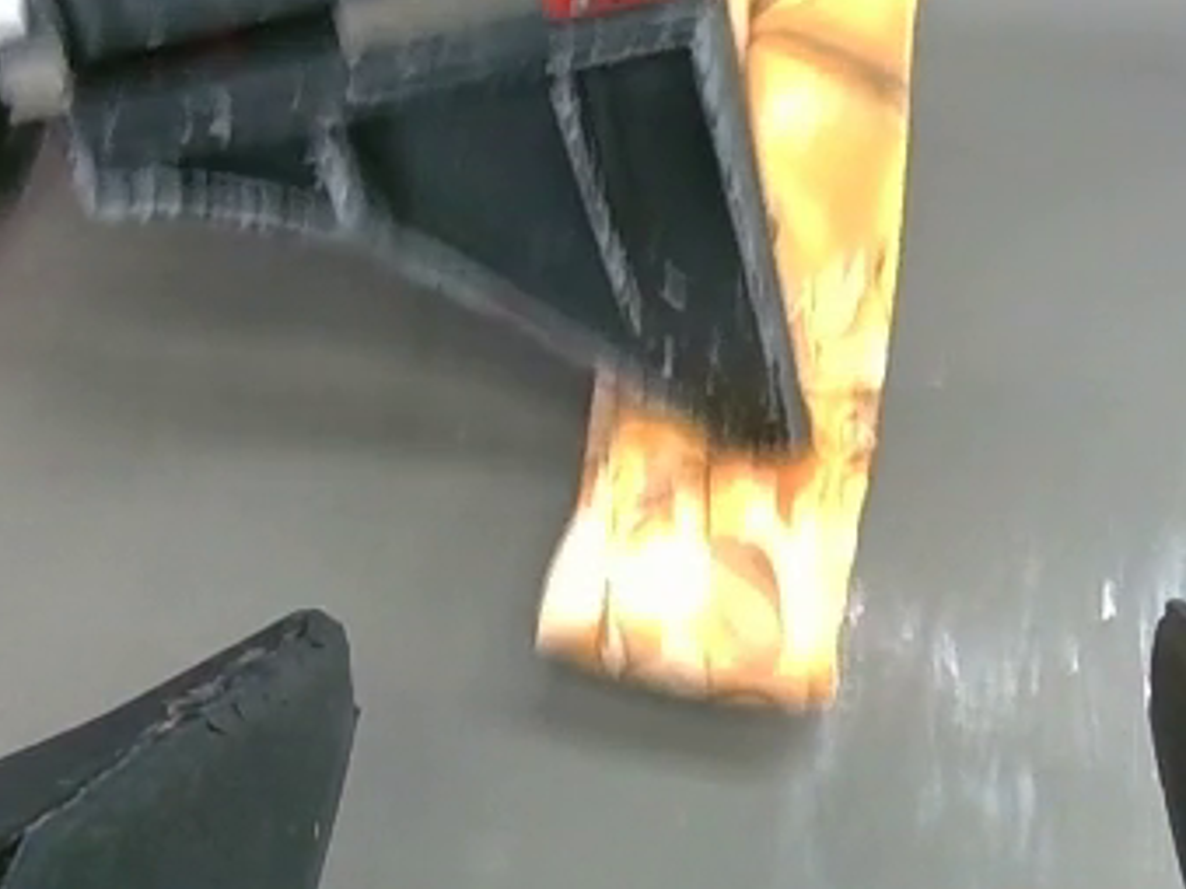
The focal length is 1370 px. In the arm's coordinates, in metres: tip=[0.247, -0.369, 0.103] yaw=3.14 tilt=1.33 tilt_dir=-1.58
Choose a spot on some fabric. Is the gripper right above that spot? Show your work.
Fabric: at (704, 561)
Spot straight below the gripper: (748, 814)
Offset right in the image: about -0.007 m
Offset up in the image: about 0.033 m
Image right, in the arm's axes = (cos(yaw), sin(yaw)) = (cos(3.14), sin(3.14)) = (-1.000, 0.002)
Image up, in the arm's axes = (-sin(yaw), cos(yaw)) = (-0.002, -1.000)
Move = offset right * image right + offset up * image up = -0.007 * (-1.000, 0.002) + 0.033 * (-0.002, -1.000) = (0.007, -0.033) m
Goal = tip + move = (0.247, -0.369) + (0.007, -0.033) = (0.254, -0.402) m
Distance to move = sqrt(0.007^2 + (-0.033)^2) = 0.034 m
Lined up (within 0.02 m)? 0.034 >= 0.02, so no
